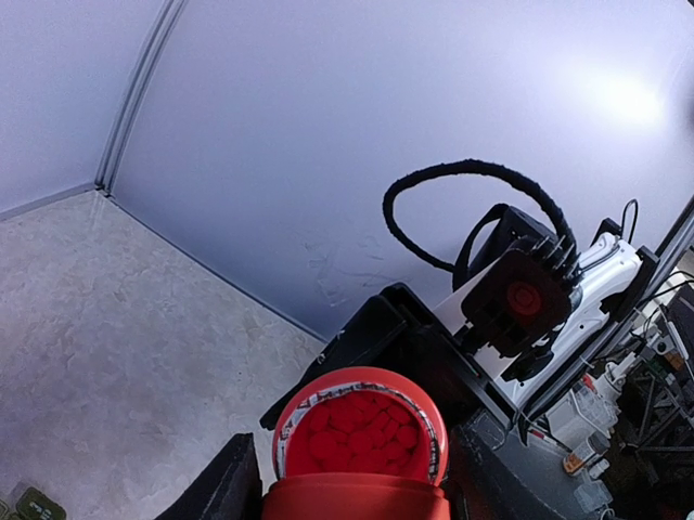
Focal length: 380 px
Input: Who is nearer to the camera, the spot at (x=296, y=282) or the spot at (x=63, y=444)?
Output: The spot at (x=63, y=444).
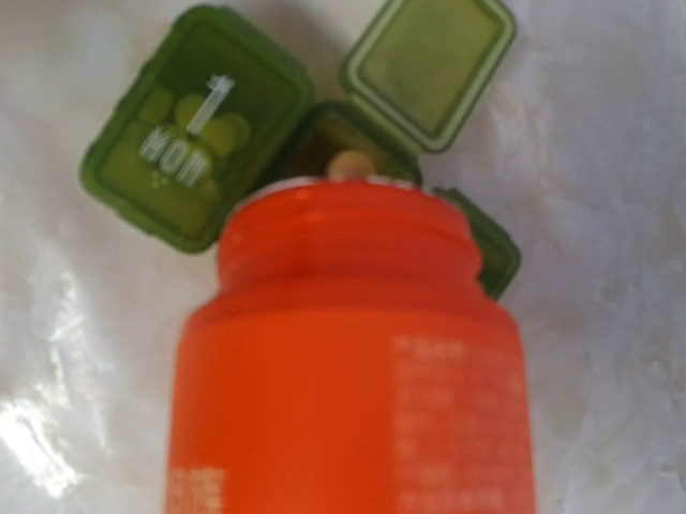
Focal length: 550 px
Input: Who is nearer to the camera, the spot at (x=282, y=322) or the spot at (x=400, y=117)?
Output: The spot at (x=282, y=322).
